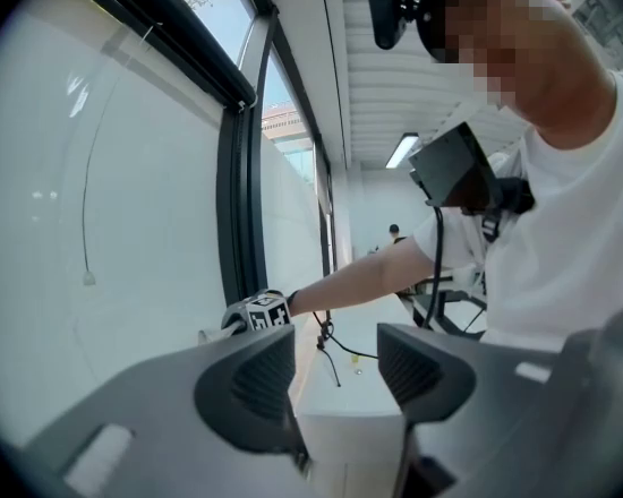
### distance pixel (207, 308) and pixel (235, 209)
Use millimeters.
253 millimeters.

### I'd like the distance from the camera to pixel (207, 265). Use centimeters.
38.2 centimeters.

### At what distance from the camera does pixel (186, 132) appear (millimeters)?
292 millimeters.

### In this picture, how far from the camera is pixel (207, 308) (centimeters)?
37.1 centimeters.

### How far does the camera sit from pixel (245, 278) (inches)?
17.3 inches.

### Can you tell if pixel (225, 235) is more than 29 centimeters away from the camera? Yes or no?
Yes.

